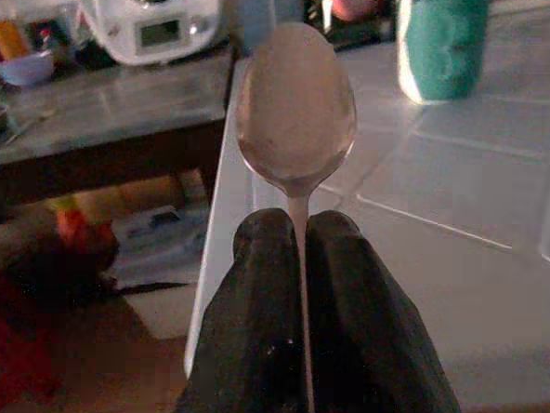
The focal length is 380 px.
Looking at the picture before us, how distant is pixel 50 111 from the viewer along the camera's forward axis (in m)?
0.701

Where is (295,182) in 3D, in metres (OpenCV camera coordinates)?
(0.006, -0.008, 0.120)

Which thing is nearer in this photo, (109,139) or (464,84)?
(464,84)

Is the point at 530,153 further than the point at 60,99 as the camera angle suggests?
No

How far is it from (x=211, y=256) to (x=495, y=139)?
0.737 feet

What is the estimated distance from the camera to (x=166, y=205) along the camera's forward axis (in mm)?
1075

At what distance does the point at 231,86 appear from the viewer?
0.595 metres

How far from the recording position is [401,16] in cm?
34.1

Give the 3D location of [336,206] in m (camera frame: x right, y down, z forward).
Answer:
(0.039, 0.000, 0.239)

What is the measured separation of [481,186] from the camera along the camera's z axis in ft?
0.749

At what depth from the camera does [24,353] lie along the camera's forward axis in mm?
922

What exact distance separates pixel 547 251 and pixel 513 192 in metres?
0.052

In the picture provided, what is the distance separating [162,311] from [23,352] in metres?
0.338

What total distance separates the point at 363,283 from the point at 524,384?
116 millimetres

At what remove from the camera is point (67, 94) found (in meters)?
0.811

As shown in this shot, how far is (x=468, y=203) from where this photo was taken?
21.7 cm

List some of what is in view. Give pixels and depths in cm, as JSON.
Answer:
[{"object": "teal mug", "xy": [438, 43], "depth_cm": 31.9}, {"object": "metal spoon", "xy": [296, 113], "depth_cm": 11.9}]

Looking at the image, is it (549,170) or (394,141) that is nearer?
(549,170)
